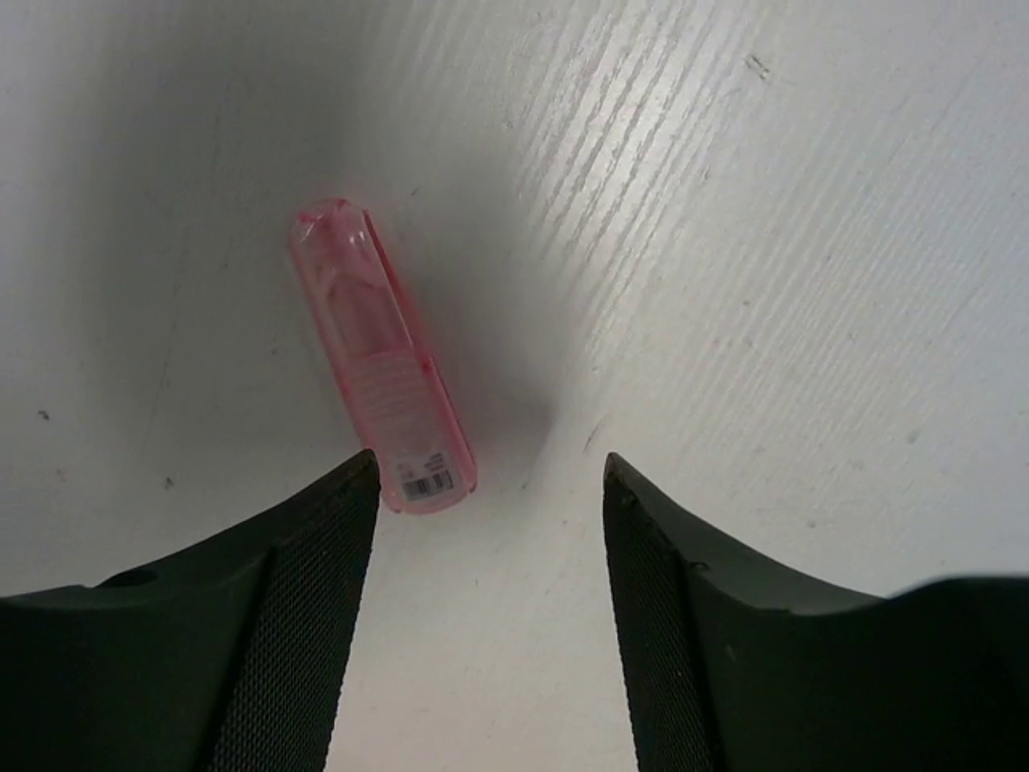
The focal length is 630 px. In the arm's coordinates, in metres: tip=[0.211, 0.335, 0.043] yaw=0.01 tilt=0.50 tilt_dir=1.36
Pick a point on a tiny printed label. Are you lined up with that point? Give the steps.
Tiny printed label: pixel (426, 478)
Going straight down, the gripper lands at: (480, 414)
Error right in the image ~ -0.015 m
Error up in the image ~ -0.012 m
Image right, in the arm's axes = (cos(yaw), sin(yaw)) = (cos(0.01), sin(0.01)) = (1.000, 0.010)
Image up, in the arm's axes = (-sin(yaw), cos(yaw)) = (-0.010, 1.000)
Move = error right * image right + error up * image up = -0.015 * (1.000, 0.010) + (-0.012) * (-0.010, 1.000) = (-0.015, -0.012) m
Goal = tip + move = (0.211, 0.335) + (-0.015, -0.012) = (0.196, 0.323) m
Length of the move = sqrt((-0.015)**2 + (-0.012)**2) = 0.019 m
Lined up (within 0.02 m)? 0.019 < 0.02, so yes
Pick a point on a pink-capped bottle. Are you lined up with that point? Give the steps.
Pink-capped bottle: pixel (370, 328)
Going straight down, the gripper lands at: (480, 414)
Error right in the image ~ -0.027 m
Error up in the image ~ 0.029 m
Image right, in the arm's axes = (cos(yaw), sin(yaw)) = (cos(0.01), sin(0.01)) = (1.000, 0.010)
Image up, in the arm's axes = (-sin(yaw), cos(yaw)) = (-0.010, 1.000)
Move = error right * image right + error up * image up = -0.027 * (1.000, 0.010) + 0.029 * (-0.010, 1.000) = (-0.027, 0.029) m
Goal = tip + move = (0.211, 0.335) + (-0.027, 0.029) = (0.184, 0.364) m
Length of the move = sqrt((-0.027)**2 + 0.029**2) = 0.040 m
Lined up (within 0.02 m)? 0.040 >= 0.02, so no
